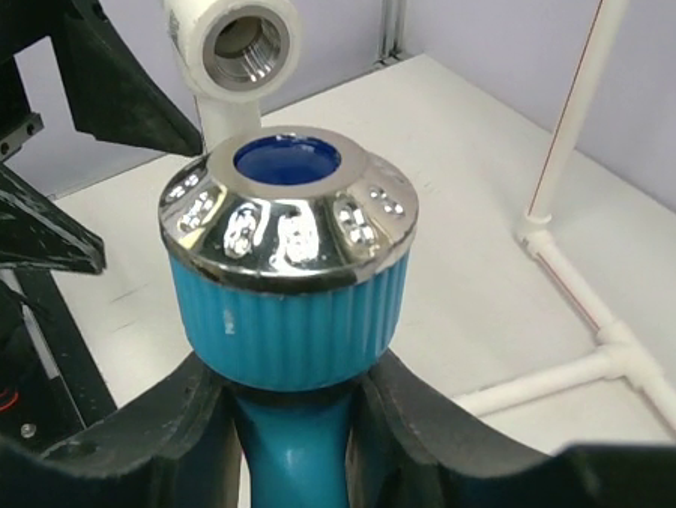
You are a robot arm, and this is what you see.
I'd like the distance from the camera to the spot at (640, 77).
Roughly 72.6 cm.
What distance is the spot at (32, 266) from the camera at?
The spot at (32, 266) sits about 22.6 cm away.
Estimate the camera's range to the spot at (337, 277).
Depth: 8.7 cm.
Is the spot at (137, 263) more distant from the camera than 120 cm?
No.
